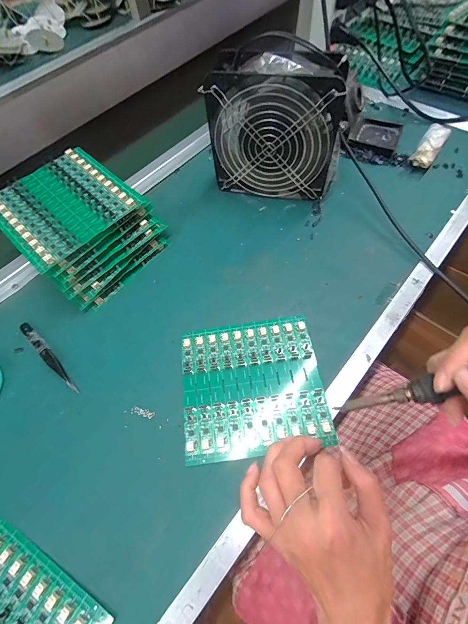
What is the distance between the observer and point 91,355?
13.11 inches

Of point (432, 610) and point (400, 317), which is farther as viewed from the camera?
point (400, 317)

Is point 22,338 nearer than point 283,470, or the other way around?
point 283,470

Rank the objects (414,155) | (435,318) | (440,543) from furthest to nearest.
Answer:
(435,318) → (414,155) → (440,543)

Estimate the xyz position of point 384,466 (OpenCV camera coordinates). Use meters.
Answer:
(0.196, 0.201, 0.386)

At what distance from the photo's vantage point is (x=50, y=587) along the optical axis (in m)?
0.235

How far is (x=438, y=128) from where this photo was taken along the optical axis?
1.423ft

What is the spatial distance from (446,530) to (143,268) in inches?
17.31

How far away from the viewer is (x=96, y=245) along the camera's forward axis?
0.328 meters

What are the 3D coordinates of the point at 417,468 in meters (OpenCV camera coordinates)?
(0.246, 0.210, 0.396)

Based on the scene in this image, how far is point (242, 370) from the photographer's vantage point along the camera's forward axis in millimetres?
309

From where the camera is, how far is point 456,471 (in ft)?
1.274

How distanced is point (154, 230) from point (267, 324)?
0.183 m

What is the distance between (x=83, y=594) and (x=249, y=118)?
1.556ft

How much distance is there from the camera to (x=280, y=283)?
1.178 feet

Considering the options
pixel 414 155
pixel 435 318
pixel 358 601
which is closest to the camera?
pixel 358 601

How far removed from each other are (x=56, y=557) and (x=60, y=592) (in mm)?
25

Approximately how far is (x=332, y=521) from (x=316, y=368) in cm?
13.2

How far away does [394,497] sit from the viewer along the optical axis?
1.176 feet

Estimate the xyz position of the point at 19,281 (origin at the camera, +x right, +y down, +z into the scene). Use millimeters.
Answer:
(-280, -40, 387)

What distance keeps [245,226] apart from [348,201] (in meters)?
0.144

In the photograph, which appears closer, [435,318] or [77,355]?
[77,355]

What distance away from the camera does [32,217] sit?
1.084 ft
